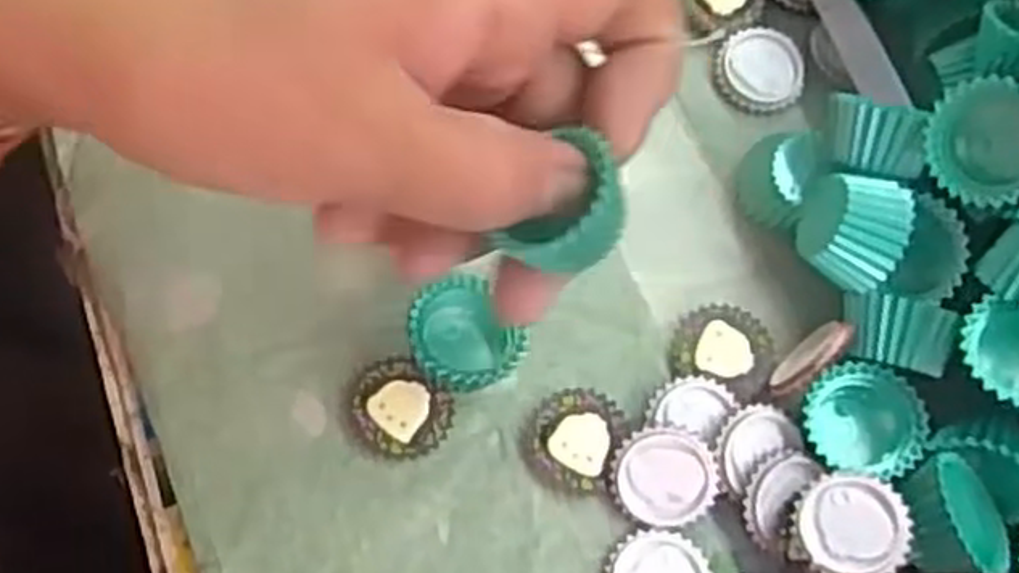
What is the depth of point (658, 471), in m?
0.304
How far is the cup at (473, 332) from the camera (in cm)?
31.9
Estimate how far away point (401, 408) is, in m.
0.311
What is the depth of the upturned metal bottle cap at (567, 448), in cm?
31.4
